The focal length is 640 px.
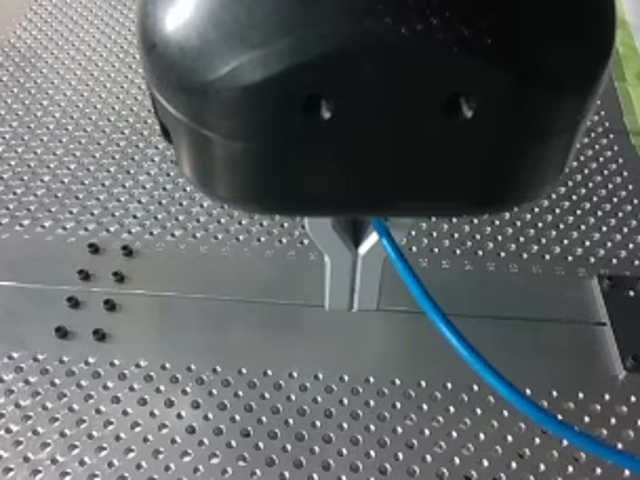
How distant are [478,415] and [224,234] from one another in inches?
10.73

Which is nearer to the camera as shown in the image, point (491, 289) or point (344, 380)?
point (344, 380)

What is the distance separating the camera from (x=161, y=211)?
1.988 ft

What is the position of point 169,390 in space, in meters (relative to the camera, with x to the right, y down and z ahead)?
(-0.114, 0.114, 0.479)

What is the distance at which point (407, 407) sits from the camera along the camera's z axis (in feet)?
1.570

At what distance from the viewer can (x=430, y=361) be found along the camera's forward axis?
1.662 feet

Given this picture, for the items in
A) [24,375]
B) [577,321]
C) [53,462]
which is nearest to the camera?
[53,462]

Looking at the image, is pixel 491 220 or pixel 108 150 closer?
pixel 491 220

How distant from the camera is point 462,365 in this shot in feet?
1.660

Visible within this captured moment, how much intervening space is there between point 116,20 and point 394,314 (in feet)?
1.835

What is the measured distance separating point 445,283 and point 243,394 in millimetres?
203

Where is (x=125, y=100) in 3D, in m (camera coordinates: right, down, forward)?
(-0.218, -0.157, 0.721)

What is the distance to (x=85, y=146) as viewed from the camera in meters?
0.665

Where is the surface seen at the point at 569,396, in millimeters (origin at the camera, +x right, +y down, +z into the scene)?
(191, 120, 491)

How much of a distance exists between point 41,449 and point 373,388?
9.63 inches

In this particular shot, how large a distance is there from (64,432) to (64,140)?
1.100 feet

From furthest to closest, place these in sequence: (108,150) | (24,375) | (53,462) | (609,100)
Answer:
1. (609,100)
2. (108,150)
3. (24,375)
4. (53,462)

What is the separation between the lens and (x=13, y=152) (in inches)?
25.74

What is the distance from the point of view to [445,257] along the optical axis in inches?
22.85

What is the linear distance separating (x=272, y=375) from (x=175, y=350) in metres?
0.081

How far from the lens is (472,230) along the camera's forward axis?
60.5cm

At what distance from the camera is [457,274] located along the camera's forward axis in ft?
1.864

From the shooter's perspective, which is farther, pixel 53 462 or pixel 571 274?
pixel 571 274
